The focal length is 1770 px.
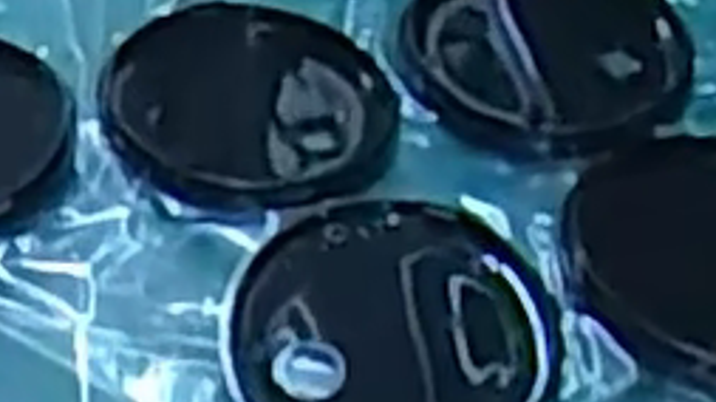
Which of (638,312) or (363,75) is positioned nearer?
(638,312)

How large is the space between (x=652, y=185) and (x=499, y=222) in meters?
0.043

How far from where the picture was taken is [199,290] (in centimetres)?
42.6

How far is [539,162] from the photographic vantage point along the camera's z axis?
1.530 ft

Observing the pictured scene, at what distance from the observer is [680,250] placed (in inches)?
17.39

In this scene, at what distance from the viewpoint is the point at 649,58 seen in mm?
499

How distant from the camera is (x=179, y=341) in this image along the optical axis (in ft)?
1.378

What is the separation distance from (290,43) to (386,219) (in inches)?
2.86

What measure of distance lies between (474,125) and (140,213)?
9.6 cm

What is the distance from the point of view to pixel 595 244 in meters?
0.448

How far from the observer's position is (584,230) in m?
0.450

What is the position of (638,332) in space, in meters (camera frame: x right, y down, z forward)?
(0.066, 0.031, 0.423)

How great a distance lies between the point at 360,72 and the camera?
0.482m

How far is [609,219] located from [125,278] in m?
0.122

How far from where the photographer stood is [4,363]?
1.358 feet

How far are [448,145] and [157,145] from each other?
78 mm

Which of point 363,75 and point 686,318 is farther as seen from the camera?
point 363,75

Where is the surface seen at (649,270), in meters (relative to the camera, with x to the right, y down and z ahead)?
(0.070, 0.017, 0.438)

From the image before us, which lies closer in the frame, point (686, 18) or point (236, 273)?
point (236, 273)

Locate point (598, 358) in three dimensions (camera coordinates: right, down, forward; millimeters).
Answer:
(56, 37, 416)
